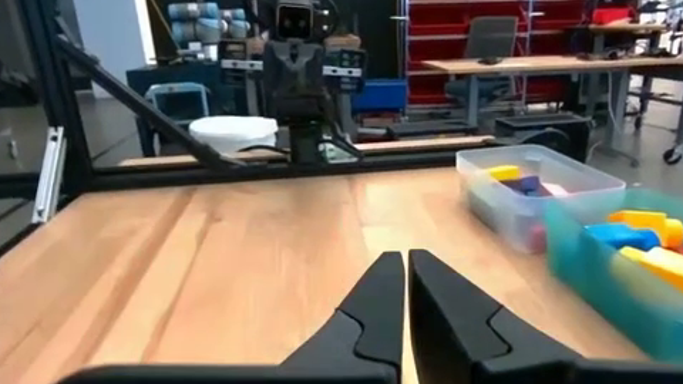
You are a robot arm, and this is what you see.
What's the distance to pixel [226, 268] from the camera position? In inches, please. Roughly 19.0in.
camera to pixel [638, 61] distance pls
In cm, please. Looks like 316.1cm.
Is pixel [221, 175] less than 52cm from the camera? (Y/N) N.
